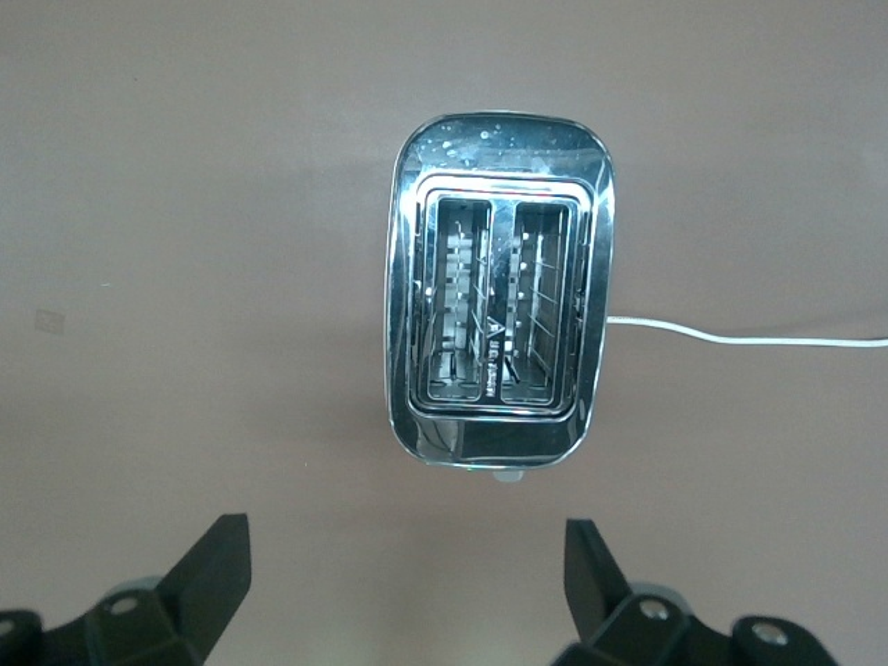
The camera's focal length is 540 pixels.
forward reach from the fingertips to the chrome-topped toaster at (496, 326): 212 mm
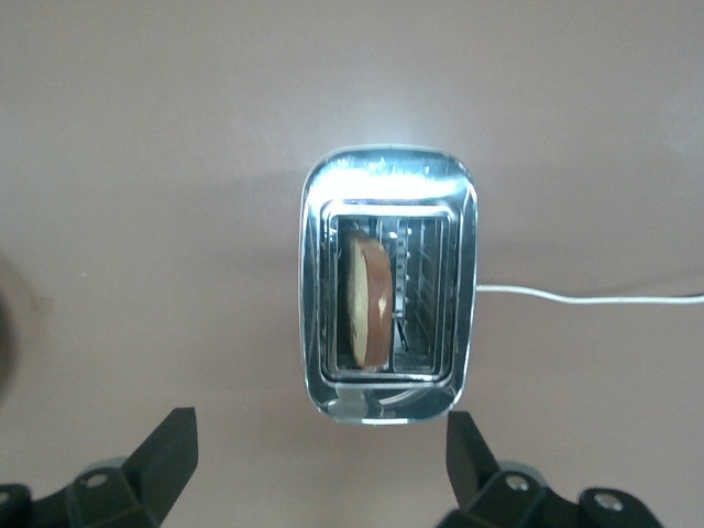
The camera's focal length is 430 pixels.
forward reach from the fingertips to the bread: 160 mm
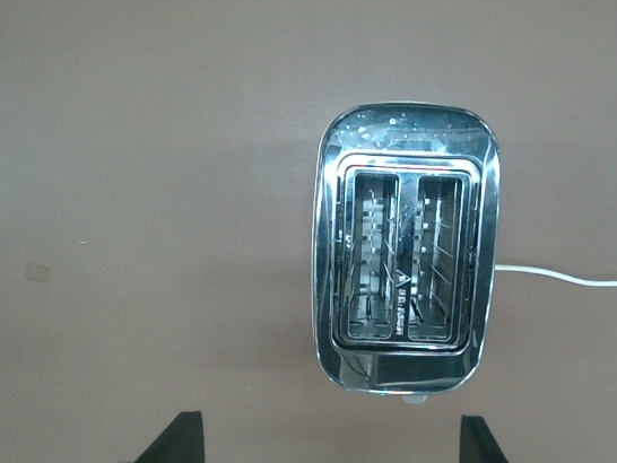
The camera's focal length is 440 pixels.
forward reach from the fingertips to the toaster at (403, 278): 206 mm
